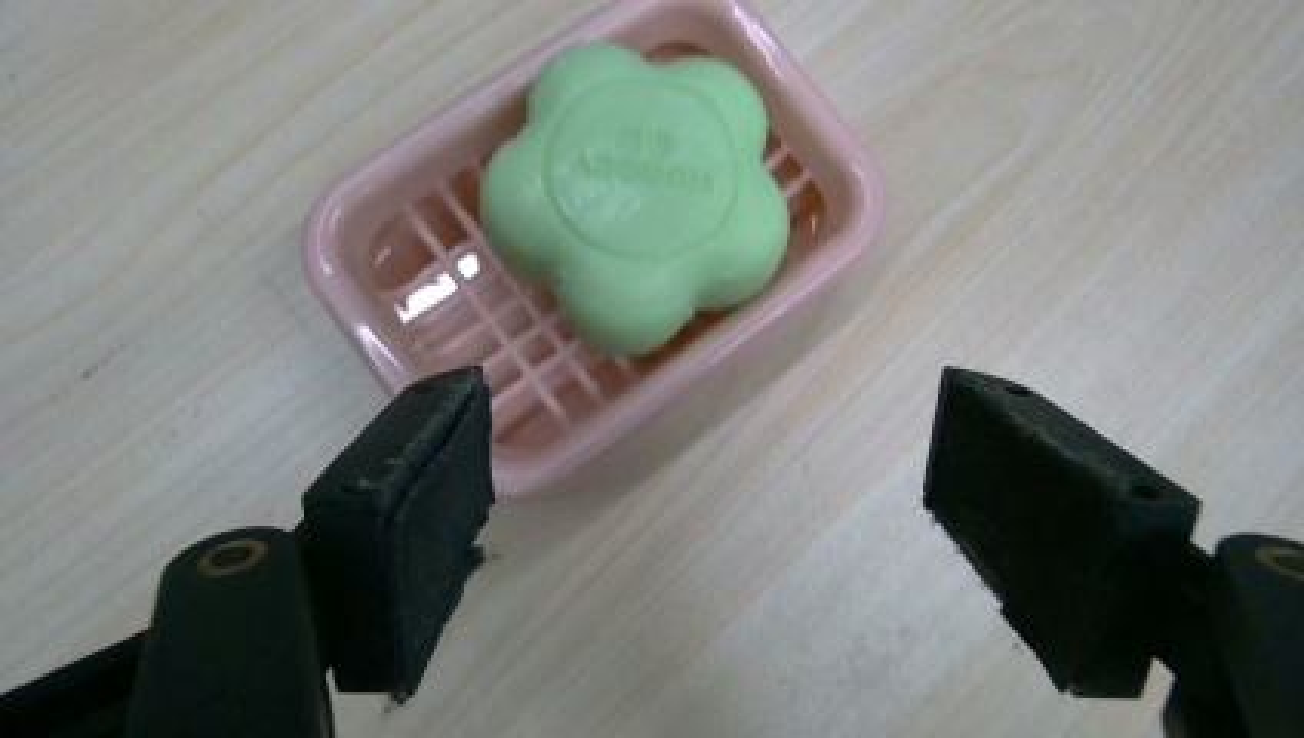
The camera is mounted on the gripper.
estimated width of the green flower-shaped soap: 6.5 cm
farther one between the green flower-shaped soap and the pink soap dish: the pink soap dish
